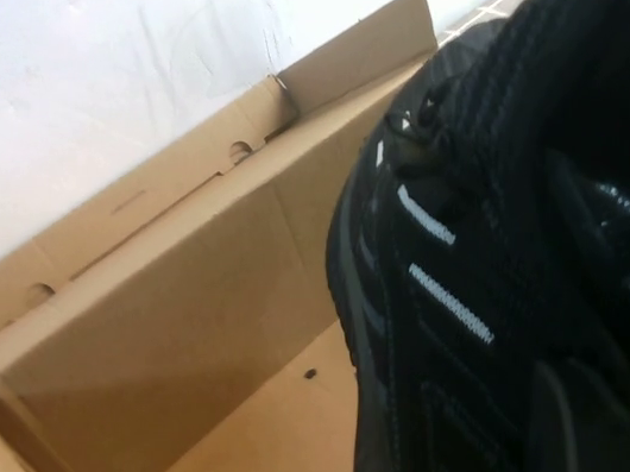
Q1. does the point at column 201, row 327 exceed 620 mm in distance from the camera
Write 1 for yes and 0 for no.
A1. 0

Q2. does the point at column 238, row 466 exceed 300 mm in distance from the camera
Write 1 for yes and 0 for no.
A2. 1

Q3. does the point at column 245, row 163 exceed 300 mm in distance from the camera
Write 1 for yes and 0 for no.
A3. 1

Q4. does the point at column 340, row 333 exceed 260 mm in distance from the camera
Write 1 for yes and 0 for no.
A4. 1

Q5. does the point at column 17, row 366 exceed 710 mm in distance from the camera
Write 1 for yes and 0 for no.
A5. 0

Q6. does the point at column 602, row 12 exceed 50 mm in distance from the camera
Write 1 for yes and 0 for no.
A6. 1

